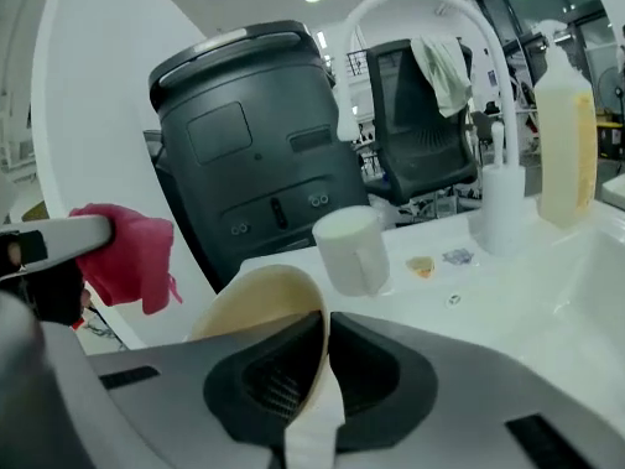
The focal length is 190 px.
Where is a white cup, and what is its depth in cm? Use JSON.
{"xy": [352, 249], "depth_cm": 19.7}
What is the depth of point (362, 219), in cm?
21.6
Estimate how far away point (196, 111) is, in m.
0.395
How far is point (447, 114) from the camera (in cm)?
54.5
